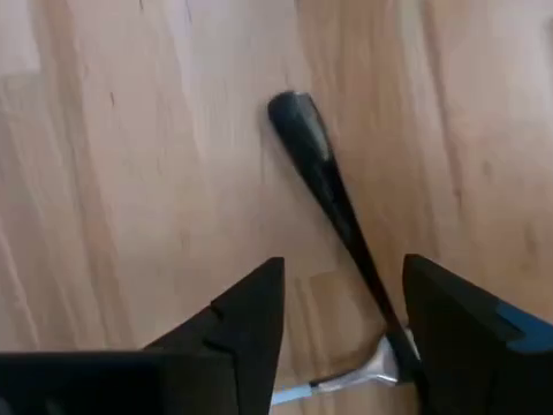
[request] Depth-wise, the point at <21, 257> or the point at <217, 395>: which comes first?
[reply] the point at <217, 395>
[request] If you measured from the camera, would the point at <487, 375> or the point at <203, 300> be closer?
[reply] the point at <487, 375>
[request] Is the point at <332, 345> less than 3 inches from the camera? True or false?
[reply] false
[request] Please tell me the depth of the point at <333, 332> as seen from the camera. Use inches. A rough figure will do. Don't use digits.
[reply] five inches
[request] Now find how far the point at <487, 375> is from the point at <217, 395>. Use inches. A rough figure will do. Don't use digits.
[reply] two inches
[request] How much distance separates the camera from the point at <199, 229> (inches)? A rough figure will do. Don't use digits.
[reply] five inches
